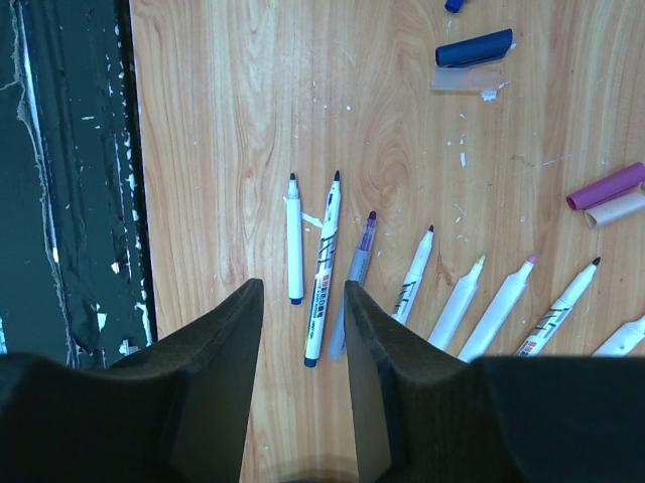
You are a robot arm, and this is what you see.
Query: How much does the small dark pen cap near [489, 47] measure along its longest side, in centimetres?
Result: 4.1 centimeters.
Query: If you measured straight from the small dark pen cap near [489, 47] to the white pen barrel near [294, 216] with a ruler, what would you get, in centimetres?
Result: 15.1 centimeters.
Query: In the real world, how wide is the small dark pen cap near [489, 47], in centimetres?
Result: 1.5 centimeters.
